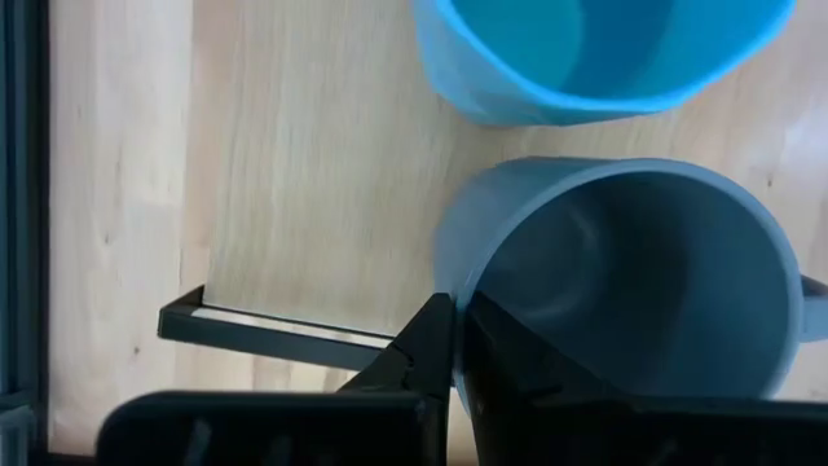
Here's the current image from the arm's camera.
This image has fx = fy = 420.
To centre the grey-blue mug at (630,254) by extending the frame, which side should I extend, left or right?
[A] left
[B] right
B
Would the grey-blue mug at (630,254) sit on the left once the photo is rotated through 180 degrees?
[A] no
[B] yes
B
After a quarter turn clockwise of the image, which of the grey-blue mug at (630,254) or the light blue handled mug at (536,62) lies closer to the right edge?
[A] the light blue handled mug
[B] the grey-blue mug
A
